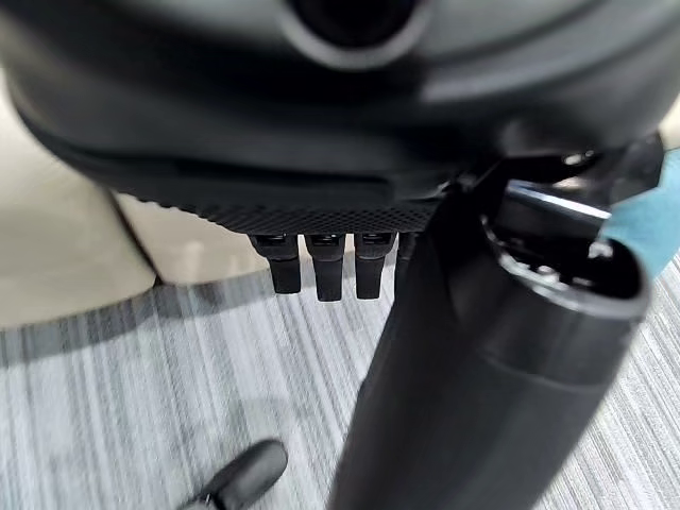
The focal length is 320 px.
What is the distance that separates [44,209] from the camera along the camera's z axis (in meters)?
0.335

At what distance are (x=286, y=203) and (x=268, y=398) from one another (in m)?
0.616

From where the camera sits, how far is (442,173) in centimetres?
6.3

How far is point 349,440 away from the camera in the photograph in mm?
98

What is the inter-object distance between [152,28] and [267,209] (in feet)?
0.136

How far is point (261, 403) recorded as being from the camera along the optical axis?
60.4 centimetres

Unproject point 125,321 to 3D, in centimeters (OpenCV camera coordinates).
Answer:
(-42.5, 10.0, 59.6)

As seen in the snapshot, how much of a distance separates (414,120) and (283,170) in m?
0.027

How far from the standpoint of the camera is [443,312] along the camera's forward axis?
6.9 centimetres

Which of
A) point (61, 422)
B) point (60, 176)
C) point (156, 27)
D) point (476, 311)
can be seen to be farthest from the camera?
point (61, 422)

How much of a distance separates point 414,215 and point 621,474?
3.029ft

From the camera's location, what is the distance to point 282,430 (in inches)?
23.58

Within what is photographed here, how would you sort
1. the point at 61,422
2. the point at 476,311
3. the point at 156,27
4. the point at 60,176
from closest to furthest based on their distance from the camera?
1. the point at 156,27
2. the point at 476,311
3. the point at 60,176
4. the point at 61,422

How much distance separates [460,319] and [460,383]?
0.014 meters

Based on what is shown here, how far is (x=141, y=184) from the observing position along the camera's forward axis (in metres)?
0.066

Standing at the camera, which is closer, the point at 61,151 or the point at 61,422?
the point at 61,151

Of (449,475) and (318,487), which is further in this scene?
(318,487)

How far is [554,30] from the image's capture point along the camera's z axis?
0.043m

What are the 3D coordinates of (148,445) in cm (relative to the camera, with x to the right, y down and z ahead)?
(-35.6, 30.6, 55.1)

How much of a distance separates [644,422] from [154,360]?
1063mm

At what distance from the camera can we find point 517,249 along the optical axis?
63 millimetres

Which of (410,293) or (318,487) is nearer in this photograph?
(410,293)

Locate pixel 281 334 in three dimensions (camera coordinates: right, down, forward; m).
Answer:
(-0.150, 0.134, 0.645)
